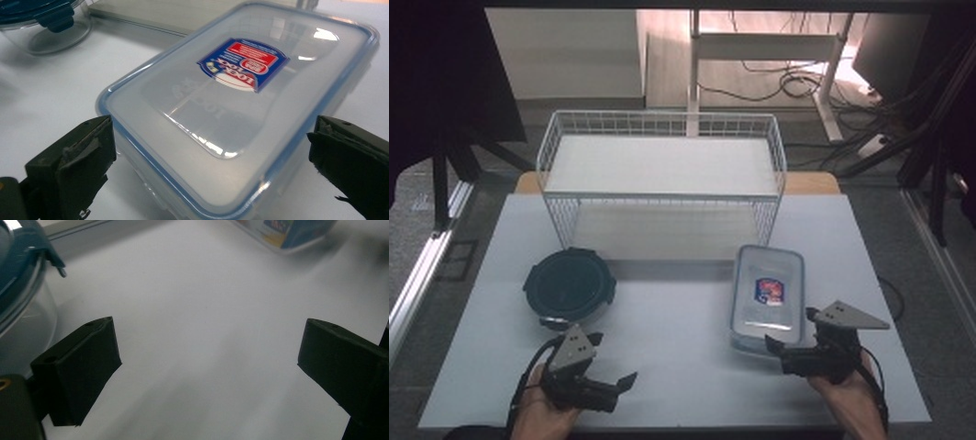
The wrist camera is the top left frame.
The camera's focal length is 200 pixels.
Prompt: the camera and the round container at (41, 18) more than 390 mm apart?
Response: no

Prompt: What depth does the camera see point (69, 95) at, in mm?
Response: 252 mm

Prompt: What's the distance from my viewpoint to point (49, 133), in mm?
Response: 215 mm

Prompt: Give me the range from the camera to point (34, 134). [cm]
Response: 21.7 cm

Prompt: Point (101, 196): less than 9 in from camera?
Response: yes

